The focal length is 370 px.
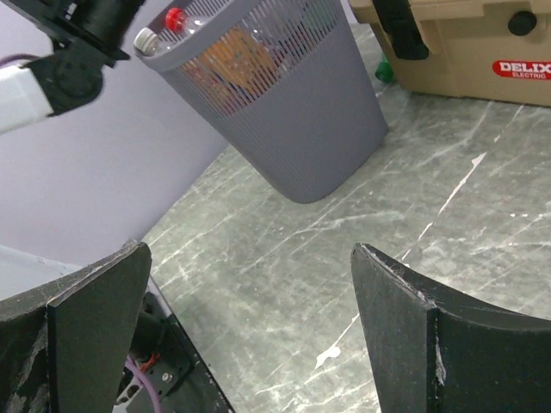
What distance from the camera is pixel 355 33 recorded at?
811mm

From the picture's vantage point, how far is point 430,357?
79 mm

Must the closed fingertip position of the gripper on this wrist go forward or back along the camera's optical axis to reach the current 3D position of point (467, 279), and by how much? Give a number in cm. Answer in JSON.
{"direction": "forward", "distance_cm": 23.6}

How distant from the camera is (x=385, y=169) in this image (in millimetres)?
534

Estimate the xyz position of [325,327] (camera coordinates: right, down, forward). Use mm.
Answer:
(57, 141, 437)

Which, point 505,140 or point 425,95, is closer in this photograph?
point 505,140

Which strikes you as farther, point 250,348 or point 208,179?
point 208,179

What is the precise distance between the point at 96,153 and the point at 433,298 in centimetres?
73.7

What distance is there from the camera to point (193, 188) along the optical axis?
2.603 feet

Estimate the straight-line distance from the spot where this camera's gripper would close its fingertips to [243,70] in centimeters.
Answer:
30.9

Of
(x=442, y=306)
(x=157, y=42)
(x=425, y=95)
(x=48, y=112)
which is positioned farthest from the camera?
(x=425, y=95)

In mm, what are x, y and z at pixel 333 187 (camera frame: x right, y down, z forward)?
(86, -29, 558)

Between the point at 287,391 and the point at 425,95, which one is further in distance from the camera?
the point at 425,95

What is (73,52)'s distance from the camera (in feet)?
1.230

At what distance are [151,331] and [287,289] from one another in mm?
212

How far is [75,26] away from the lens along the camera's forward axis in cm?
37.4

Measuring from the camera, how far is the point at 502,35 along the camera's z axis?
1.318 ft

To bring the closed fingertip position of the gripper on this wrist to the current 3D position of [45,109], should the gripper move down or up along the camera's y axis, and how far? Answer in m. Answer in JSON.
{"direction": "up", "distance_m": 0.119}

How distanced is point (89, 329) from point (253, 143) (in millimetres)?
403

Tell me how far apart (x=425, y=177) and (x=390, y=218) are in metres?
0.071

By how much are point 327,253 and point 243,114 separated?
0.211 metres

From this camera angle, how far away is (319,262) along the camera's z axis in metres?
0.497

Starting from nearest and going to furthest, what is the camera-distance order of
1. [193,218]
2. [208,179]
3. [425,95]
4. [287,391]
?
[287,391] < [425,95] < [193,218] < [208,179]

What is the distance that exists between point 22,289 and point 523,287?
53.4 cm

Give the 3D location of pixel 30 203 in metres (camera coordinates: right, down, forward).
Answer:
(-0.454, -0.005, 0.674)

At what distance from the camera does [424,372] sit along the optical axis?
83mm

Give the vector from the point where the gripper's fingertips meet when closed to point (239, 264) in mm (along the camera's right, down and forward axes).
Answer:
(-46, 72, 428)
